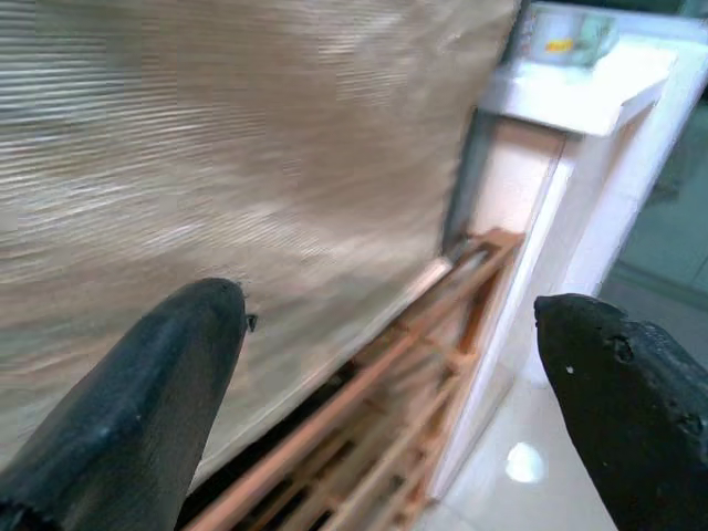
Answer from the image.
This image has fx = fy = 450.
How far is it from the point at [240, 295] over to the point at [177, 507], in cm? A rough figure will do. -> approximately 4 cm
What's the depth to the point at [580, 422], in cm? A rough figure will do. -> approximately 8 cm
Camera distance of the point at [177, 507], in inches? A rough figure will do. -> approximately 3 in
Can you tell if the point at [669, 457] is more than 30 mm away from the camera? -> yes
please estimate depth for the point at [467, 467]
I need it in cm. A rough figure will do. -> approximately 90 cm
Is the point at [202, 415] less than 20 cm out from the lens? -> yes
